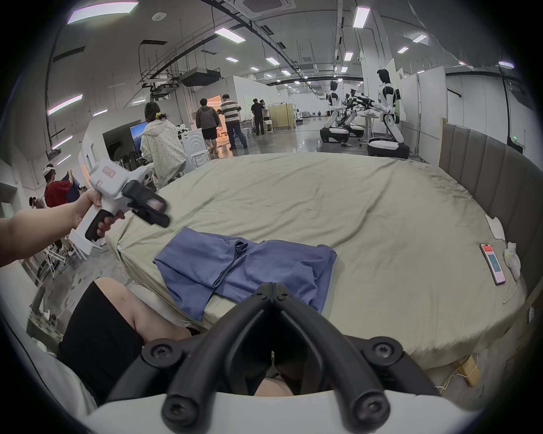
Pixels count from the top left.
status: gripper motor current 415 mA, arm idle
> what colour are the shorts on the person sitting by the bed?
black
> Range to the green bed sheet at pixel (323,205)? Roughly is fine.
500 mm
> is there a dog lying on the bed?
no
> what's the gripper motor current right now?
415 mA
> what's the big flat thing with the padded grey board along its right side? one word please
bed
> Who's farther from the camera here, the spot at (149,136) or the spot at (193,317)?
The spot at (149,136)
